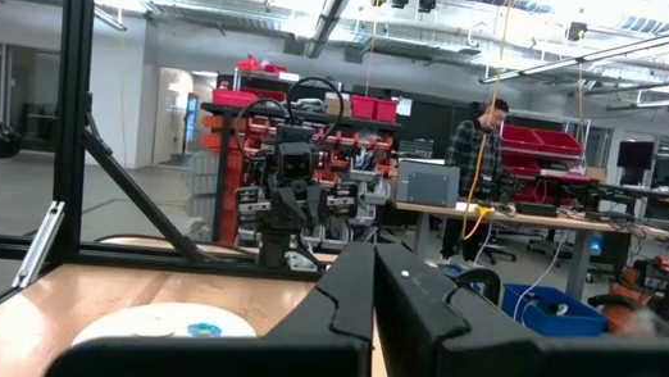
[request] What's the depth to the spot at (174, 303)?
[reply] about 1.8 feet
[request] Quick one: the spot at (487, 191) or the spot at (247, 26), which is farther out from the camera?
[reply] the spot at (247, 26)
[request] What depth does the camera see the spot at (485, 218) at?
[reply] about 7.4 feet
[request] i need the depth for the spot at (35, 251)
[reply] about 2.0 feet
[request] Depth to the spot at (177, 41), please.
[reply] about 14.9 feet
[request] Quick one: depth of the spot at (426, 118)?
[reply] about 13.0 feet
